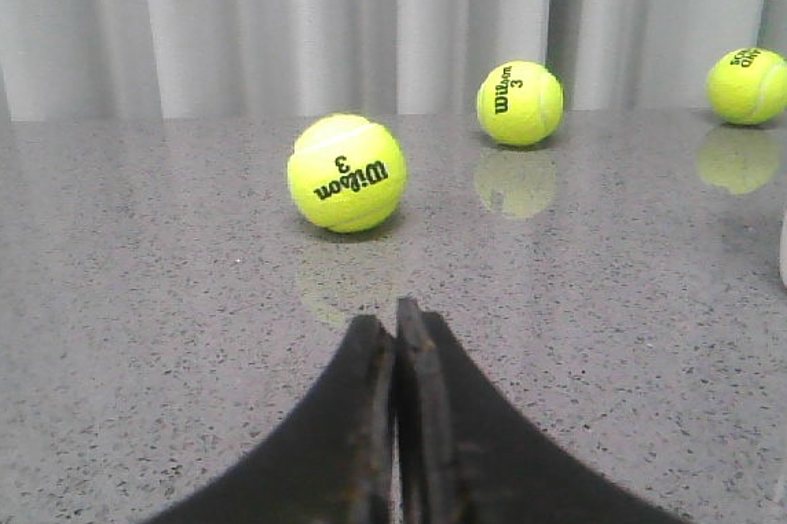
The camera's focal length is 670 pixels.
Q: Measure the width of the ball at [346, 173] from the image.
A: 6.7 centimeters
